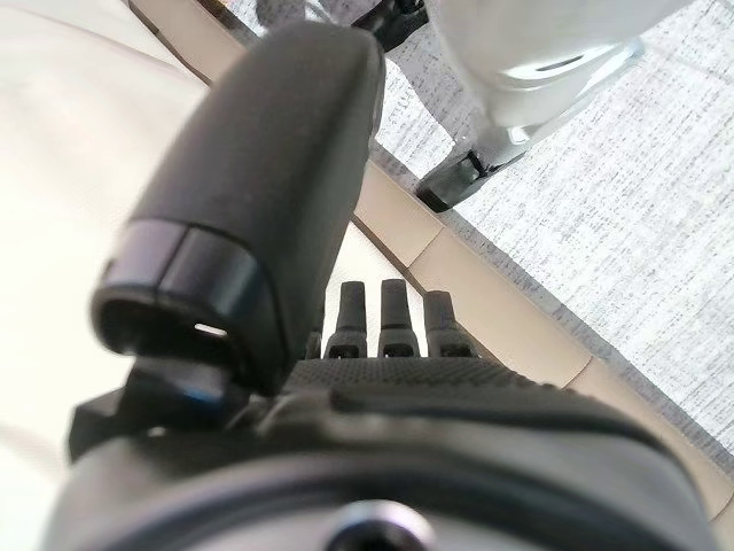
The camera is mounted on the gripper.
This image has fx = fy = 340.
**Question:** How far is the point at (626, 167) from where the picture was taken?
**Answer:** The camera is 57.6 cm from the point at (626, 167).

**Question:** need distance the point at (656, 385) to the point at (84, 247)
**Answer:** Close to 86.7 cm.

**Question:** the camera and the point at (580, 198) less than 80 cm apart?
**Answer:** Yep

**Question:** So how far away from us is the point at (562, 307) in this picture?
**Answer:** 63.4 cm or so.

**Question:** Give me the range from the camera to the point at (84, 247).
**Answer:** That's 25.0 cm.

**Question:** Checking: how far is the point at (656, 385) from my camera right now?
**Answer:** Maybe 61.9 cm.

